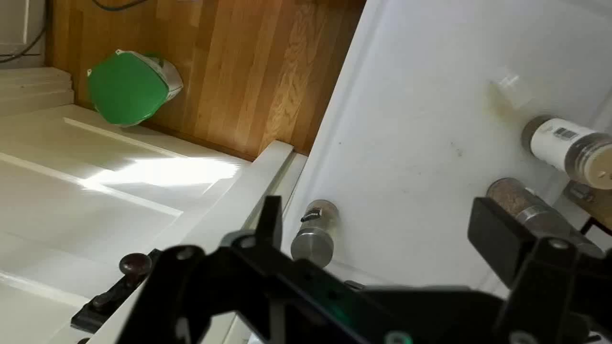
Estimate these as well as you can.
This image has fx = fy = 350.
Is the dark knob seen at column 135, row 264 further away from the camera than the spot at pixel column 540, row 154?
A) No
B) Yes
B)
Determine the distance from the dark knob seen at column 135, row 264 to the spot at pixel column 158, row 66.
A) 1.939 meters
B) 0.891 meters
B)
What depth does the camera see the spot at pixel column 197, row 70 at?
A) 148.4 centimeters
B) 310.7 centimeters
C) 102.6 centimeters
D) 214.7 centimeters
A)
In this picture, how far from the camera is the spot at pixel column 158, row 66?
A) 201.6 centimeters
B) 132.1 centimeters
B)
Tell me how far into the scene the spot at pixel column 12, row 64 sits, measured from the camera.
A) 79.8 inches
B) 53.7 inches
B)
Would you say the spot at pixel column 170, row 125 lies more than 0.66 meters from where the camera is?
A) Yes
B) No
A)
